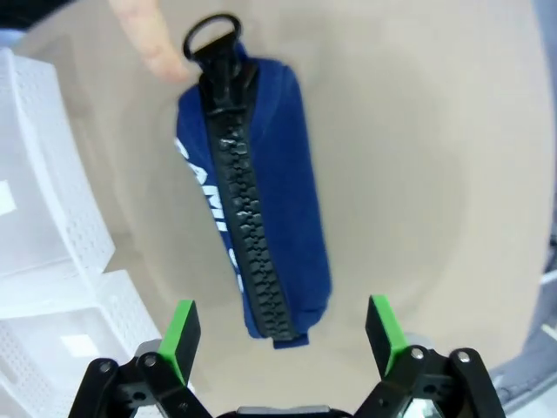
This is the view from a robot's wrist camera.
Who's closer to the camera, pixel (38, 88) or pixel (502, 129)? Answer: pixel (38, 88)
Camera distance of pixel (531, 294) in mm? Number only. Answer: 333
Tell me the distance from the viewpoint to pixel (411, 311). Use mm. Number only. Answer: 323
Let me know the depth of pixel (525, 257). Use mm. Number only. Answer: 309
